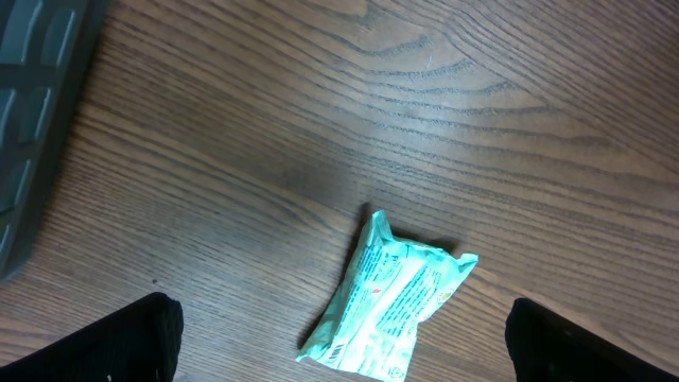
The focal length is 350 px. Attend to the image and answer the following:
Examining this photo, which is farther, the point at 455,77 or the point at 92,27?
the point at 455,77

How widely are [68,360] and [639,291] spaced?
352 mm

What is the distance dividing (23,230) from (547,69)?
0.326 metres

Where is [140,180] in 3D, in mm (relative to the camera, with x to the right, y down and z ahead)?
(-126, -7, 215)

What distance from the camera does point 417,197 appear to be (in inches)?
9.14

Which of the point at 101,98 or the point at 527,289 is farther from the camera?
the point at 527,289

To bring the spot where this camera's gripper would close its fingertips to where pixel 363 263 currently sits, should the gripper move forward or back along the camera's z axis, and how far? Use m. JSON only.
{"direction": "forward", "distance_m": 0.116}

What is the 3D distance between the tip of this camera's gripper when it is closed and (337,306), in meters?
0.148

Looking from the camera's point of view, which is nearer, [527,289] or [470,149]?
[470,149]

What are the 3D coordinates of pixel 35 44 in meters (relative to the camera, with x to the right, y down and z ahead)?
(-0.119, -0.058, 0.133)

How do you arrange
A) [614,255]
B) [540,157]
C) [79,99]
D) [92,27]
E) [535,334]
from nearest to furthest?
[535,334]
[92,27]
[79,99]
[540,157]
[614,255]

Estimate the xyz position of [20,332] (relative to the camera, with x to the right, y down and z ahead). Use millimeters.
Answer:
(-223, 98, 238)

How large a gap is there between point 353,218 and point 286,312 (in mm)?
86

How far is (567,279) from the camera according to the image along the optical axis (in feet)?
0.848

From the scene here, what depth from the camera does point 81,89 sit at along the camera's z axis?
0.198 meters

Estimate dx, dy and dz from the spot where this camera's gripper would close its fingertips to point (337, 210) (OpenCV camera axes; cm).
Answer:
(-0.1, -2.1, 13.5)

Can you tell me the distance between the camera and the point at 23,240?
199mm

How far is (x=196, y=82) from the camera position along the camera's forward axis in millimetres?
202

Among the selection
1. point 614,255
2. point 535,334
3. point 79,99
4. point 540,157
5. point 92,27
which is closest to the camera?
point 535,334

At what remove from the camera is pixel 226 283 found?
0.238m

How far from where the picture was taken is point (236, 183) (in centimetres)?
22.0

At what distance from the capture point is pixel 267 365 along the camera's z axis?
0.850 feet

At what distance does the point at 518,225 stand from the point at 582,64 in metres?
0.112

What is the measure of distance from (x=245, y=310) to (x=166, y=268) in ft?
0.201

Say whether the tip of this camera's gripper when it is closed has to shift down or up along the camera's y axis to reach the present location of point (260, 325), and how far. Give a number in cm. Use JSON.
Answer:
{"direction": "down", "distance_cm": 6.3}

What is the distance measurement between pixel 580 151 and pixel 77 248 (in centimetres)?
34.2

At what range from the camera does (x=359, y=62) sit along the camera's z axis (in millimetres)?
206
